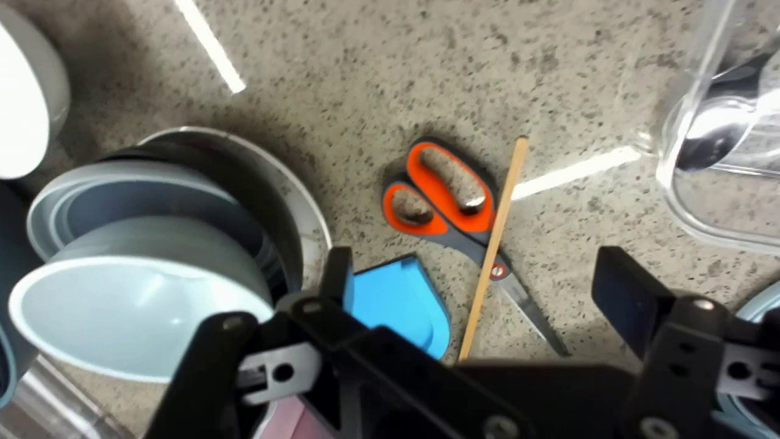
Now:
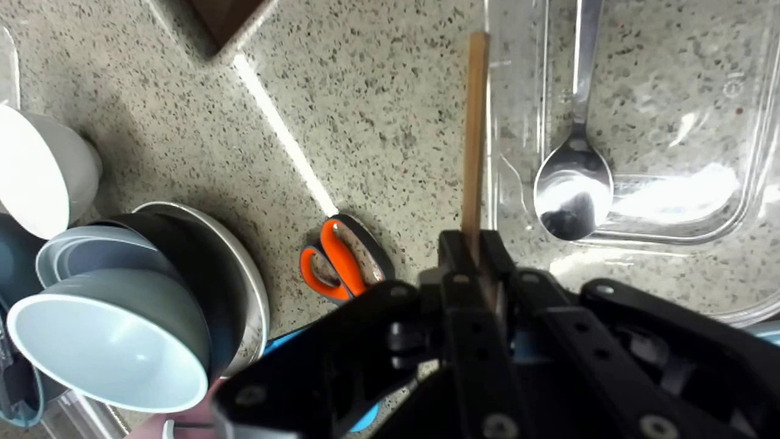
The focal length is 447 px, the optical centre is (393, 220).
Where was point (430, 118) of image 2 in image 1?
[583, 39]
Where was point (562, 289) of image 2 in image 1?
on the gripper
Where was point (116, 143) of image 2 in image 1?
[96, 44]
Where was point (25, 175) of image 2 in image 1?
out of view
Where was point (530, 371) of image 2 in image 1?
on the gripper
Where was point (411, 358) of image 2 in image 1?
on the gripper
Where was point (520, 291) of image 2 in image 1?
on the gripper
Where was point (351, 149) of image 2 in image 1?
[468, 71]
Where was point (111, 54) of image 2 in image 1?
out of view
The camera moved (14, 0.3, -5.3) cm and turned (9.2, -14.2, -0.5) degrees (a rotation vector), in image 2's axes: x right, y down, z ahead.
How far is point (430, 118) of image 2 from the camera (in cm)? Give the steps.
Match in image 1: (583, 39)
Lens distortion: small
With the camera's turn undone = (583, 39) rotated by (-9.2, 14.2, 0.5) degrees = (718, 100)
Disparity in x = 718 − 430 = 288 px
Pixels from centre = 718 − 393 = 325 px
Depth = (focal length × move right − pixels from centre × move ahead) / disparity = (447 × 14 − 325 × (-5.3)) / 288 = (6258 − (-1722.5)) / 288 = 7980.5 / 288 = 27.7 cm
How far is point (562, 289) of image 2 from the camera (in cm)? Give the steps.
Match in image 1: it moves with the camera, so can't triangulate
Depth by eye ≈ 12.9 cm
